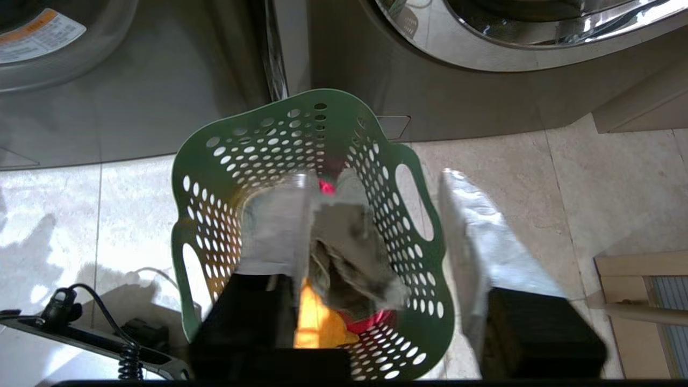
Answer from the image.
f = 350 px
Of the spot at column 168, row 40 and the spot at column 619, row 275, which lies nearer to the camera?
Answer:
the spot at column 168, row 40
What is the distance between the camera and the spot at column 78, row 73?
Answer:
about 46.5 cm
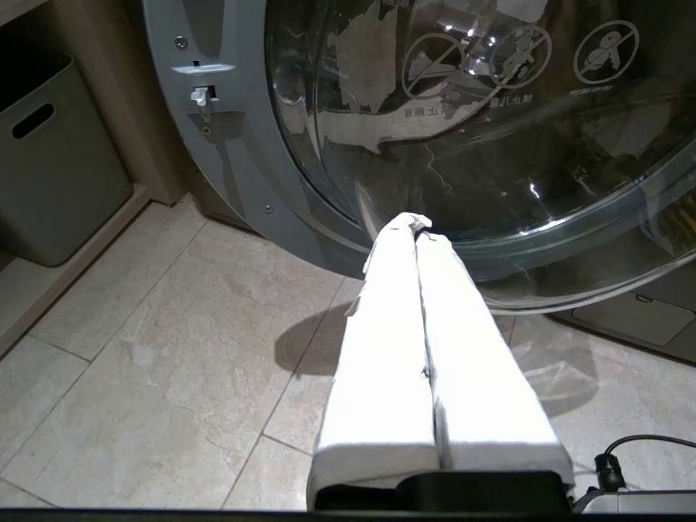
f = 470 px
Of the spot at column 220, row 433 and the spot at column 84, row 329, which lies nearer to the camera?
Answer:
the spot at column 220, row 433
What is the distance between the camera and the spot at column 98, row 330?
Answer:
about 91.9 cm
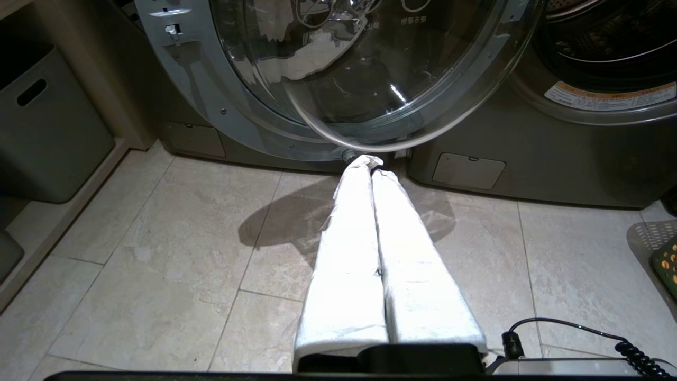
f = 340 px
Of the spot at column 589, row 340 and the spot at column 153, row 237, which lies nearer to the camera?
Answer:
the spot at column 589, row 340
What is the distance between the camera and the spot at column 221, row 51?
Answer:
about 40.5 cm
